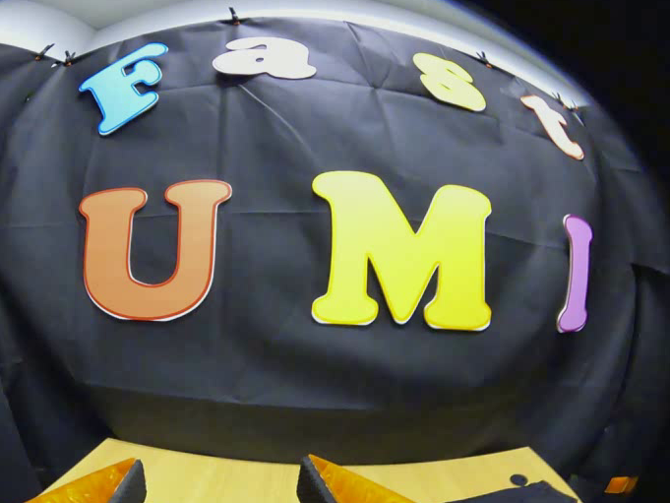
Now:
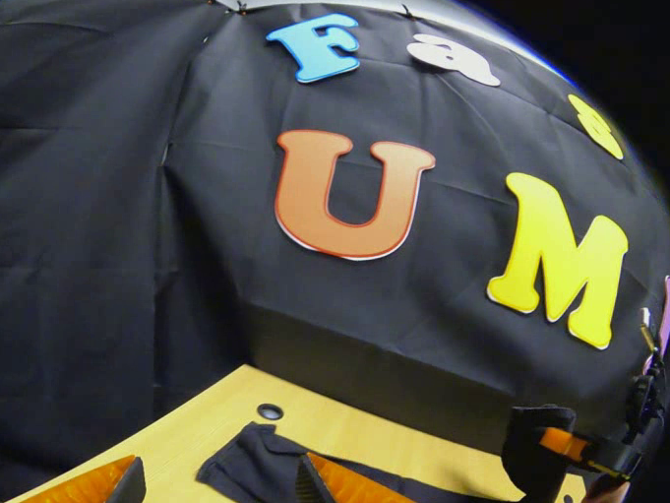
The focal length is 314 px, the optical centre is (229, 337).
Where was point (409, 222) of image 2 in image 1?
[212, 266]
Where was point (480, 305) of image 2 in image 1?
[309, 331]
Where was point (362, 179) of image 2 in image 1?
[160, 231]
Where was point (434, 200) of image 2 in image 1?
[236, 232]
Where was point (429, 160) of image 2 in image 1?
[225, 191]
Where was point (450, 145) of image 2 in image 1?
[249, 164]
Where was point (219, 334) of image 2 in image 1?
[75, 414]
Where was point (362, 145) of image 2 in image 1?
[157, 192]
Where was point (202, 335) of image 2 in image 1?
[61, 417]
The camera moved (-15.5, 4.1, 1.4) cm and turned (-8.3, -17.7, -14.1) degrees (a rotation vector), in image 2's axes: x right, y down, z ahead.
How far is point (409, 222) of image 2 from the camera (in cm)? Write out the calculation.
Same point in image 1: (212, 266)
Lens distortion: too large to triangulate
Depth ~ 46.7 cm
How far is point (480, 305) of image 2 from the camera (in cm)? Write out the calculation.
Same point in image 1: (309, 331)
Lens distortion: too large to triangulate
Depth ~ 42.9 cm
